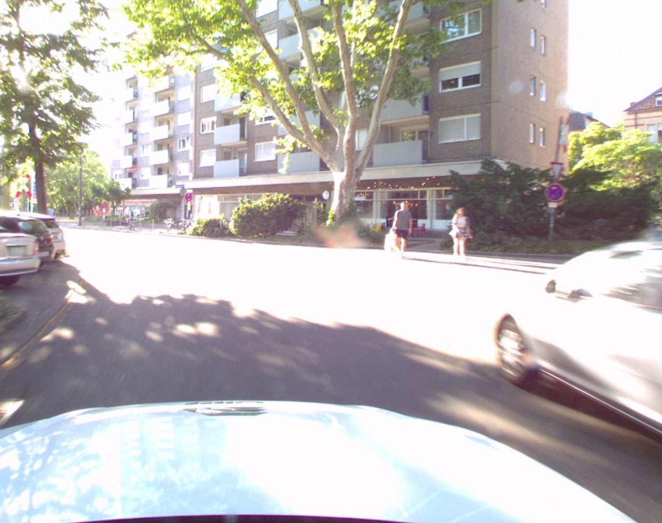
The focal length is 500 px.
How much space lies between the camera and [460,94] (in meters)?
28.5

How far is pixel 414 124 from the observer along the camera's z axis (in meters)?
31.7

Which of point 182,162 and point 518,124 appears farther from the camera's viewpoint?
point 182,162

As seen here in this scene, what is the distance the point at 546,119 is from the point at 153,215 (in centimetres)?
3221

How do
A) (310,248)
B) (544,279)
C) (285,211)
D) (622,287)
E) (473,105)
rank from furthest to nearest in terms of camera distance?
(473,105), (285,211), (310,248), (544,279), (622,287)

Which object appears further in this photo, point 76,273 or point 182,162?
point 182,162

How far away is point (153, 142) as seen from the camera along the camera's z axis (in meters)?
54.8

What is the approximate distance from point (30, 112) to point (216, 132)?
26.7m

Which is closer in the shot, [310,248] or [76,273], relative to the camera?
[76,273]

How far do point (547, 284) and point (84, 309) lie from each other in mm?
6253

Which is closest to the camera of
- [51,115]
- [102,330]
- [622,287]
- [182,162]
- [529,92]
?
[622,287]

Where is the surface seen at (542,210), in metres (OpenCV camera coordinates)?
(7.42, -1.96, 20.61)

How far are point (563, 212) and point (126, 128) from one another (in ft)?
171

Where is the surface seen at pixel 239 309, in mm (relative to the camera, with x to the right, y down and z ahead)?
(-1506, 754, 7917)

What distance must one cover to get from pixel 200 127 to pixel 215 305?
3671 cm

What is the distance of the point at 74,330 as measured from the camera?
6.08 m

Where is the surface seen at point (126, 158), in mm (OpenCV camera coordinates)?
(-25315, -12375, 57063)

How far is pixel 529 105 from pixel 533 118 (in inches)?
38.2

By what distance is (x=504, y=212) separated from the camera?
20254 mm

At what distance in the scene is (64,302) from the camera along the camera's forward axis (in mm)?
7763

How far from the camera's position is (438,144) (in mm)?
29480

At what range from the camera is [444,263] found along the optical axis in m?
16.0

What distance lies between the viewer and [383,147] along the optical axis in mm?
30523
